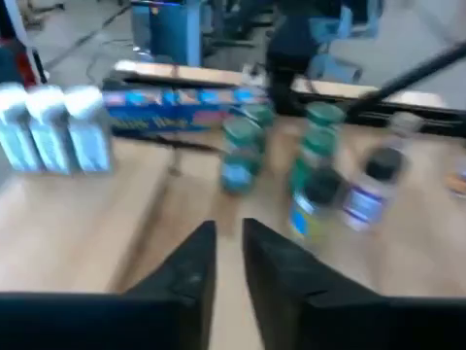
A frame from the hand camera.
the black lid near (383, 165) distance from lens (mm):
362
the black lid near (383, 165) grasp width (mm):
36
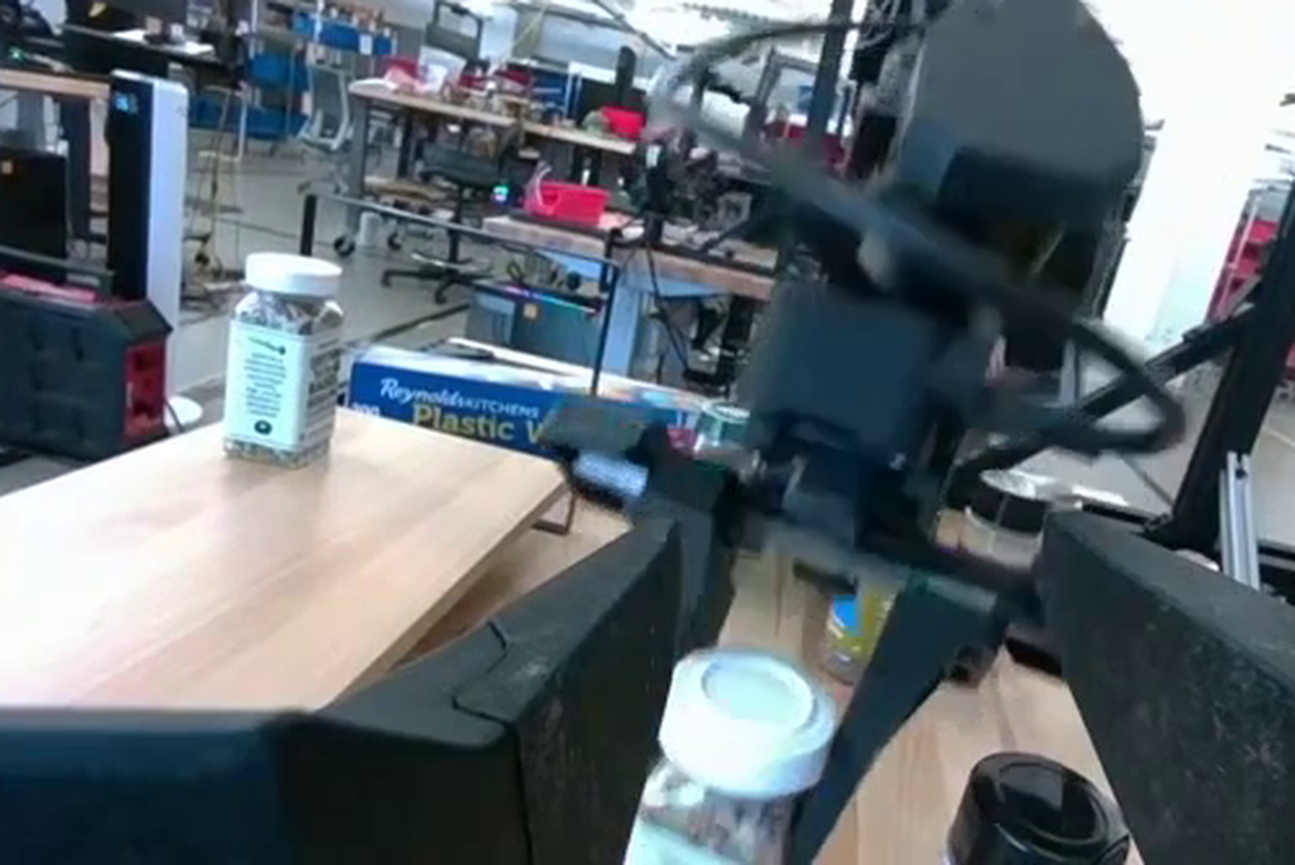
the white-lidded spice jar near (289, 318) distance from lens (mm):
443
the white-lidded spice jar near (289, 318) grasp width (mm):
56
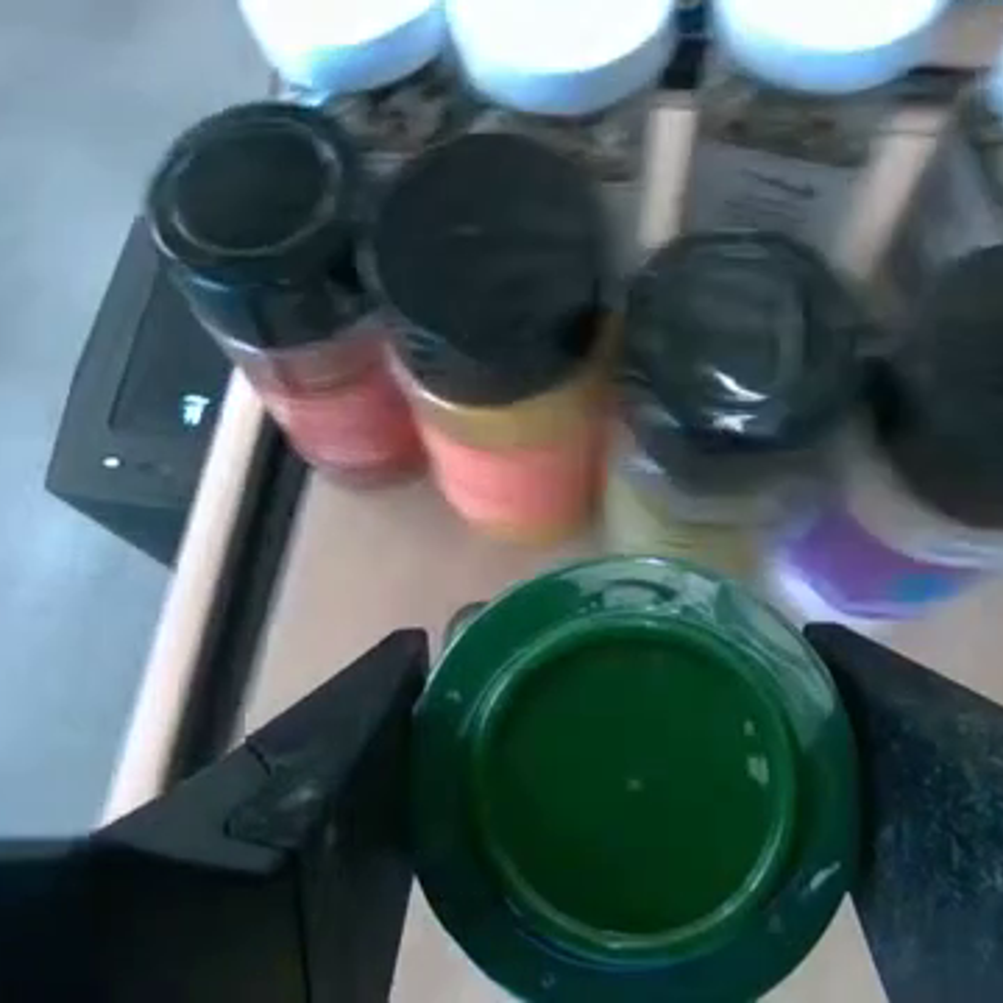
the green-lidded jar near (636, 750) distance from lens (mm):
81
